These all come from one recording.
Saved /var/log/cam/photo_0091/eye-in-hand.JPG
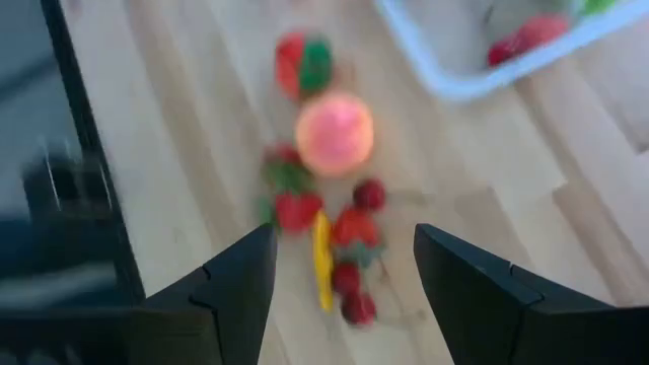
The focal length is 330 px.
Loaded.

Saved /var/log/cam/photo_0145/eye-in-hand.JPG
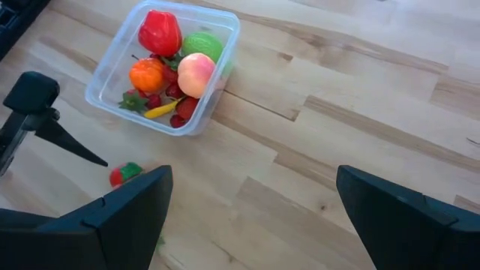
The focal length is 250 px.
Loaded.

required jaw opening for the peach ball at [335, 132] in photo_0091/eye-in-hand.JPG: 50 millimeters
